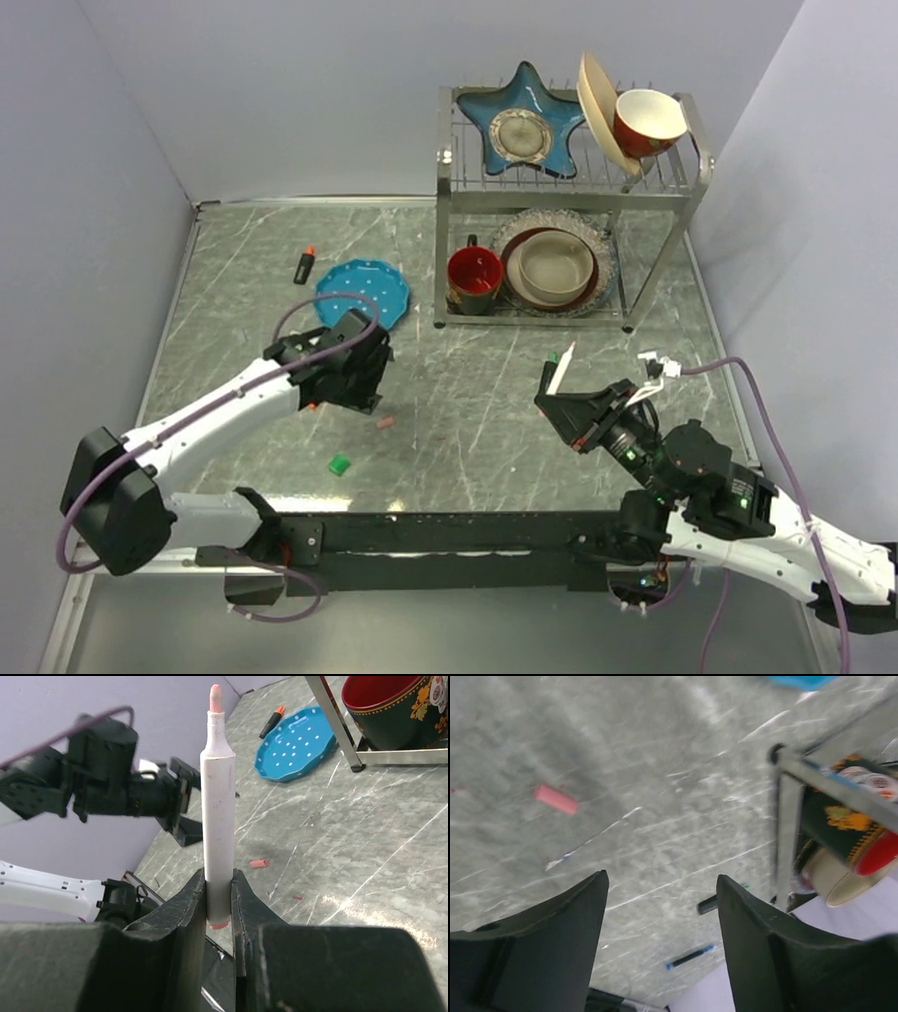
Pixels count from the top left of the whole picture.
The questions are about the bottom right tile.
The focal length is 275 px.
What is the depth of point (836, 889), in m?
0.475
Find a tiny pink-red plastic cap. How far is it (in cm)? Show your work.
Position in the image: (557, 800)
Edge pixels: (536, 789), (577, 809)
Size in the image = √((577 − 536)² + (809 − 789)²) = 46 px
Actual size ≈ 3.5 cm
Distance from the camera = focal length × actual size / size in the image = 275 × 3.5 / 46 = 20.9 cm
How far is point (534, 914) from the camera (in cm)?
8.7
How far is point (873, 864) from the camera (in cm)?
31.3
